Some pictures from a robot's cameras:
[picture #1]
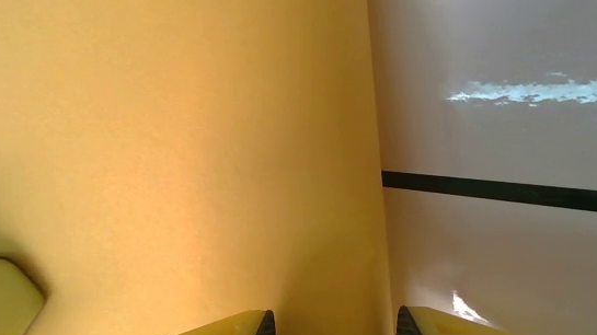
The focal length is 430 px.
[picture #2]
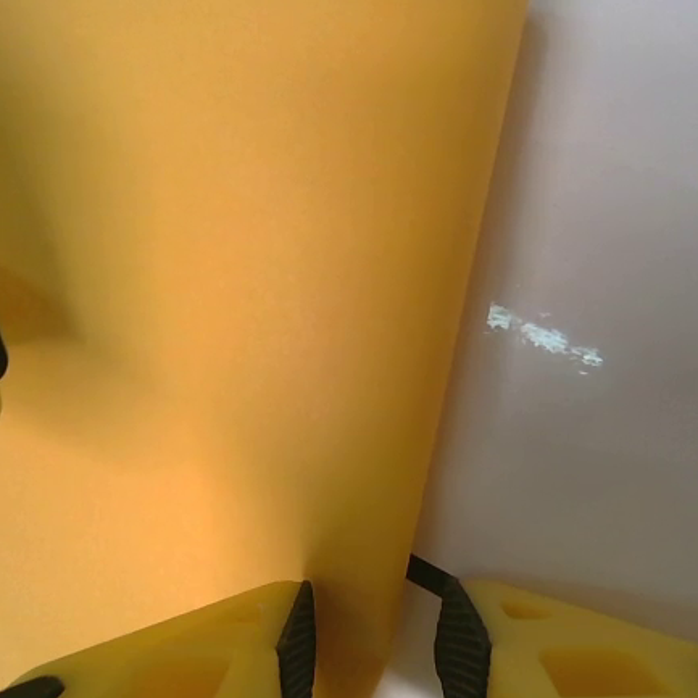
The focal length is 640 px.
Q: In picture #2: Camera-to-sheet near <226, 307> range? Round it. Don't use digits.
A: ten centimetres
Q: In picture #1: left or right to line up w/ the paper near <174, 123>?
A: left
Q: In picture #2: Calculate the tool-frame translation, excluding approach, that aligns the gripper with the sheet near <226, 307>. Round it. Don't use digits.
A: two centimetres to the left, four centimetres up
